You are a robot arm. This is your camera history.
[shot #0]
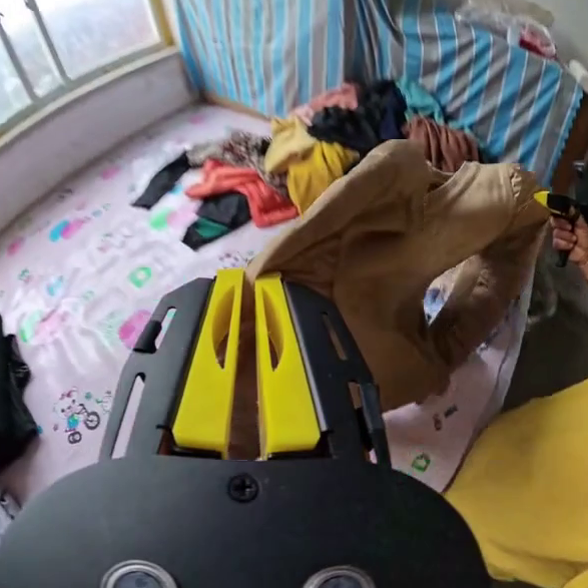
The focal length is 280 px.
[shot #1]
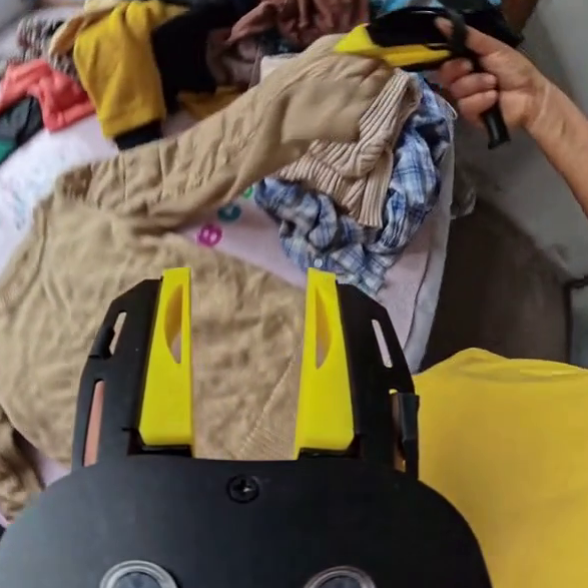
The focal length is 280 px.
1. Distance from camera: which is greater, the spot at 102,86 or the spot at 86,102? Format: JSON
{"result": "spot at 86,102"}
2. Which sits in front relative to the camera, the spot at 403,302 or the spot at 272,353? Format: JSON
{"result": "spot at 272,353"}
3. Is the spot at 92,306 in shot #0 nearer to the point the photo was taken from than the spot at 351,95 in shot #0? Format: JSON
{"result": true}
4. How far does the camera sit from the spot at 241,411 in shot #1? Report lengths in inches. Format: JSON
{"result_in": 15.6}
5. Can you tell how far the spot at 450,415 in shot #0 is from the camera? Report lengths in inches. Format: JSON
{"result_in": 24.9}
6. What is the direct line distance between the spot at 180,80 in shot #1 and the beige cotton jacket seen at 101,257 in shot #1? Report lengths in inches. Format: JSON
{"result_in": 17.2}
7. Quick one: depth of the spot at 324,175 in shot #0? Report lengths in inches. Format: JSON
{"result_in": 33.1}
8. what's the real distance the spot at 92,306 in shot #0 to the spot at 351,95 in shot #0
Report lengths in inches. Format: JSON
{"result_in": 53.0}
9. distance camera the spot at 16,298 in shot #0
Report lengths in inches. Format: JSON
{"result_in": 34.7}
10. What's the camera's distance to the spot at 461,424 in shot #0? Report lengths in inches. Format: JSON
{"result_in": 24.4}
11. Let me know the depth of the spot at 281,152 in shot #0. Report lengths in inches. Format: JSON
{"result_in": 34.6}
